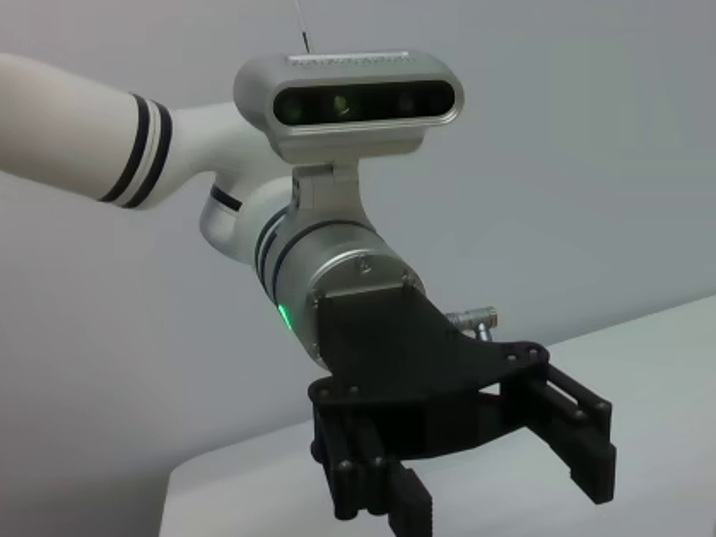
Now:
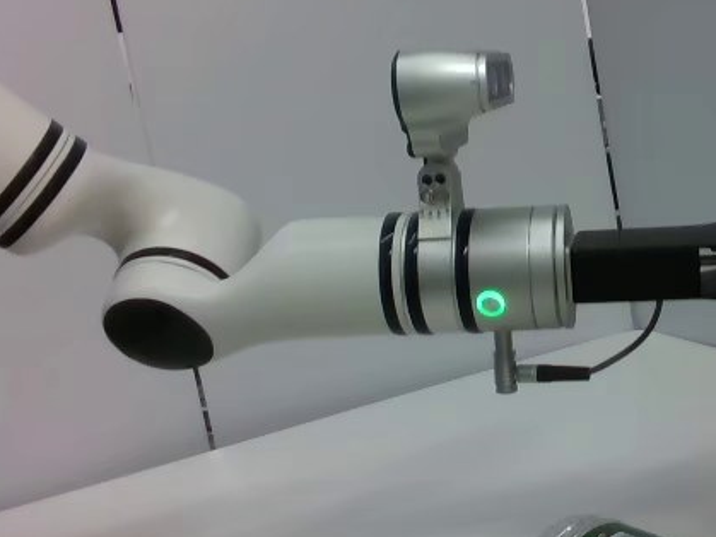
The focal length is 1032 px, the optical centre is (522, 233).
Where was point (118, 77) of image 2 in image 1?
[293, 30]
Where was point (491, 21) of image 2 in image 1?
out of view
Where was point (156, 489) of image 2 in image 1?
hidden
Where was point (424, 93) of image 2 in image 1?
moved
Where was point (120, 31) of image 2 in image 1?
out of view
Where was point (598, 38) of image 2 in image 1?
out of view
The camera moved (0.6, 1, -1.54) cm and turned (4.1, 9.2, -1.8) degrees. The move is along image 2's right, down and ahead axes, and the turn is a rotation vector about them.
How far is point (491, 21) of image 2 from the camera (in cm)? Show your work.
Match in image 1: out of view, so can't triangulate
Depth ≈ 93.3 cm
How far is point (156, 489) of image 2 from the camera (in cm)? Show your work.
Match in image 1: hidden, so can't triangulate
Depth ≈ 77.2 cm
